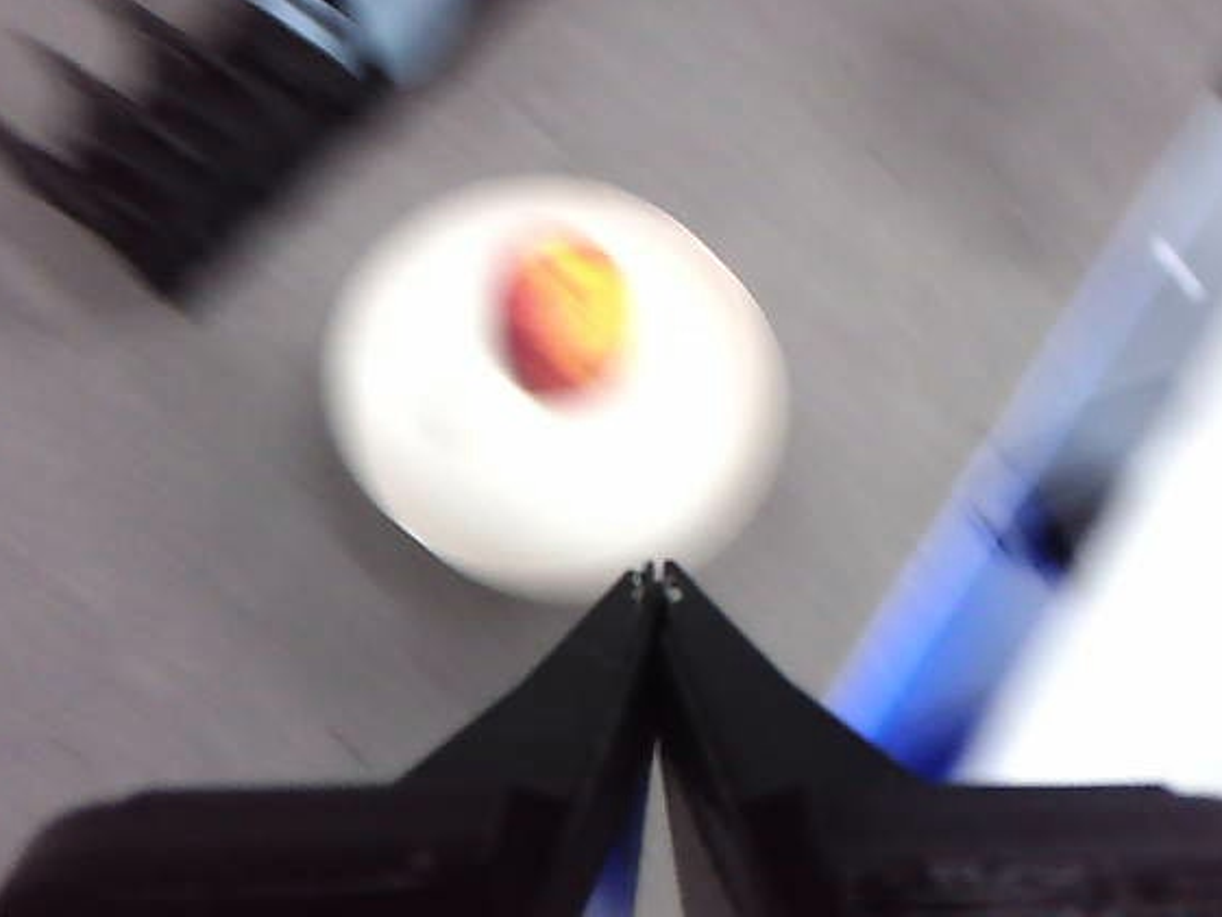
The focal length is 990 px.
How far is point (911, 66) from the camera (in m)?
0.576
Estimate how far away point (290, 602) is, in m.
0.448
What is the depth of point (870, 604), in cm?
43.7
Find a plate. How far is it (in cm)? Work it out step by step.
Pixel: (489, 484)
Opposite edges: (426, 548), (687, 230)
Size in the image = sqrt((687 - 426)^2 + (548 - 230)^2) = 411 px
Real size: about 20.2 cm
Depth = focal length * real size / size in the image = 990 * 20.2 / 411 = 48.7 cm
